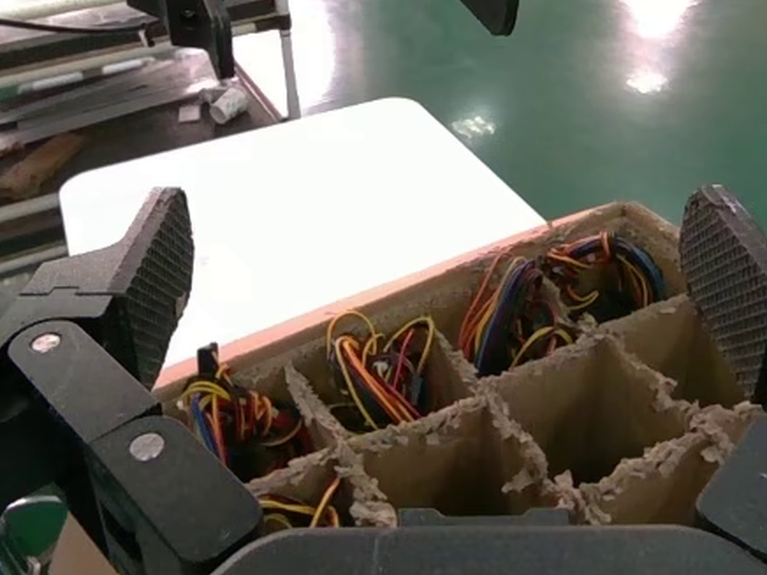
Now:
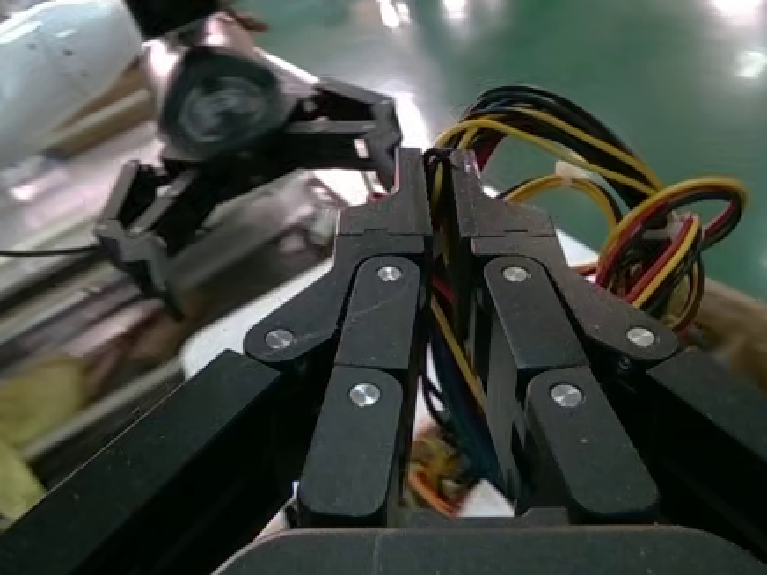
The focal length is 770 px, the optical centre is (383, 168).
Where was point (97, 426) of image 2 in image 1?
out of view
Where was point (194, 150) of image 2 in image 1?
out of view
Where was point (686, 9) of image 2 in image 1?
out of view
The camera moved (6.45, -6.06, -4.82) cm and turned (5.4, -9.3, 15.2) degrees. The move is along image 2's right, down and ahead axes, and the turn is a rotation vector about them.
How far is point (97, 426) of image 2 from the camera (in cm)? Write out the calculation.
In image 1: out of view, so can't triangulate
Depth by eye ≈ 163.0 cm
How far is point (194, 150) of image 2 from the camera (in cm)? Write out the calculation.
In image 1: out of view, so can't triangulate
Depth by eye ≈ 38.4 cm
